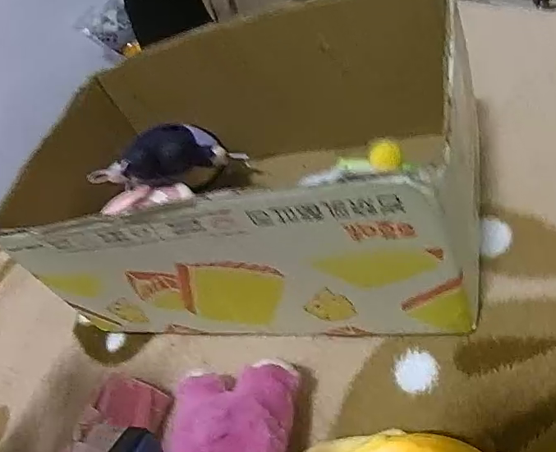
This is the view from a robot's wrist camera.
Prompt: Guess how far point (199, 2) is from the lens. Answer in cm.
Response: 114.9

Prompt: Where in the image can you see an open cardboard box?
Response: (287, 279)

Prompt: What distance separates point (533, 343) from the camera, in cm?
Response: 20.6

